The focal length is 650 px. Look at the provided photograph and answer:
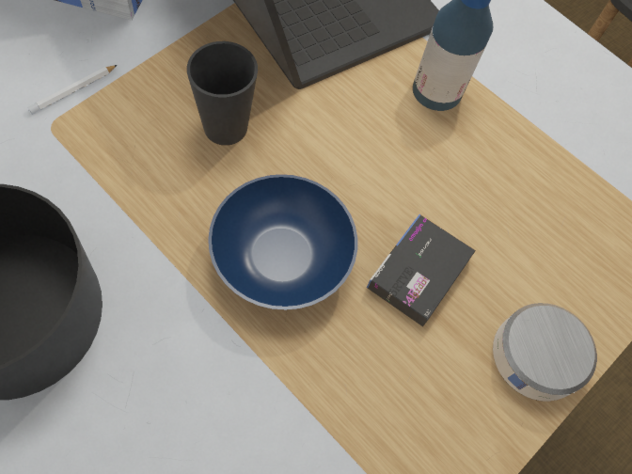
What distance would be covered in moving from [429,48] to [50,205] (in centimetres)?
40.8

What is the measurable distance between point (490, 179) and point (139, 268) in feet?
1.246

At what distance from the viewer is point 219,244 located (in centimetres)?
62.0

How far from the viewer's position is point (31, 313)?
0.597m

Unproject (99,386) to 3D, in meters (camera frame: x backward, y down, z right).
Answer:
(-0.578, 0.135, -0.195)

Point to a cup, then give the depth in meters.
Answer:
[223,78], 0.677 meters

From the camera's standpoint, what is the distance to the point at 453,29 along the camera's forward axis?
2.114 ft

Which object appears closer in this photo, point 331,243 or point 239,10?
point 331,243

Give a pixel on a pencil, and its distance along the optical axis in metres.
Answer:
(70, 89), 0.705 metres

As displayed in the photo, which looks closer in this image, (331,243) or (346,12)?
(331,243)

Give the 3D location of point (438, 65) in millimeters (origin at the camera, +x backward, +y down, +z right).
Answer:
(-685, -178, 127)

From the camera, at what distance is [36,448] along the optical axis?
550 millimetres

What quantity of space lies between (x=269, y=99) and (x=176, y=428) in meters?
0.369

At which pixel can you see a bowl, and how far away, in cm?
(283, 242), 65.2 cm

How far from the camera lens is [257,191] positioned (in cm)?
64.6

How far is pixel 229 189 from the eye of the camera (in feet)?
2.222

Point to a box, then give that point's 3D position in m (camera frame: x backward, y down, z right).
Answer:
[420, 270], at (-0.633, 0.032, 0.100)

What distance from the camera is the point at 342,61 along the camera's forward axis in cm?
74.9

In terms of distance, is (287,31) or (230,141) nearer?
(230,141)

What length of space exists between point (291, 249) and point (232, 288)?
0.087 metres

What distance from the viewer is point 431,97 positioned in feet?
2.389
